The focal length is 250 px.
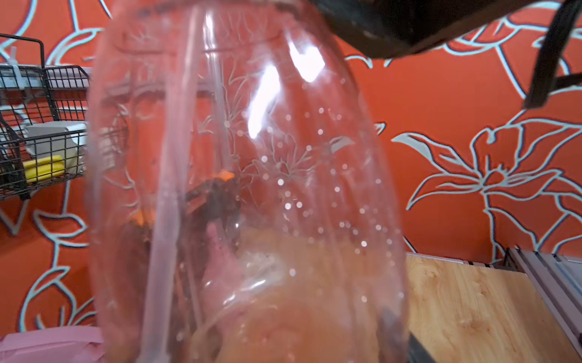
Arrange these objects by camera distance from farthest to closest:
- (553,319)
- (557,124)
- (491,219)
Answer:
(491,219) → (557,124) → (553,319)

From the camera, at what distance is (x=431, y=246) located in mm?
636

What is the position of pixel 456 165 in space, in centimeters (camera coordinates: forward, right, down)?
(56.3, 36.4, -3.2)

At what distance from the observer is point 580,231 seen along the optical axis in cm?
51.4

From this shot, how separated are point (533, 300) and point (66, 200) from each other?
80.1 cm

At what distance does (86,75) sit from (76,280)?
32.6 centimetres

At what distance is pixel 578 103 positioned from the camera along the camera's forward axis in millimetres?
456

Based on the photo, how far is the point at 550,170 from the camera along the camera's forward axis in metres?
0.502

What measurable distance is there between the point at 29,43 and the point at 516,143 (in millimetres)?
840

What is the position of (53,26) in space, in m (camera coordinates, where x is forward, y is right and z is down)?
(0.372, -0.359, -0.219)

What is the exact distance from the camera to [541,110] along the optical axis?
47.8 centimetres

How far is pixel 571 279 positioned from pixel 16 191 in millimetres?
844

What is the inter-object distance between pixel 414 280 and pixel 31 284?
646 millimetres

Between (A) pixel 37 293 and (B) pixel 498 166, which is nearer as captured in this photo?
(A) pixel 37 293

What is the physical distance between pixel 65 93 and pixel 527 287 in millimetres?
824

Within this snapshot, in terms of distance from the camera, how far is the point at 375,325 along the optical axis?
0.220 feet

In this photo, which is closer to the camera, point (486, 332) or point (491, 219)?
point (486, 332)

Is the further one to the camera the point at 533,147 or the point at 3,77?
the point at 533,147

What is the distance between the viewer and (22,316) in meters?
0.371

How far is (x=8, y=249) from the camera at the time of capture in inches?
13.92

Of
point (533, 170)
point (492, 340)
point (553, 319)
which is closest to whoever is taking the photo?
point (492, 340)

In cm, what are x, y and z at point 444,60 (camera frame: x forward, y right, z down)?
(51.0, 30.8, -22.9)

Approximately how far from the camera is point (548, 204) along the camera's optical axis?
1.707ft
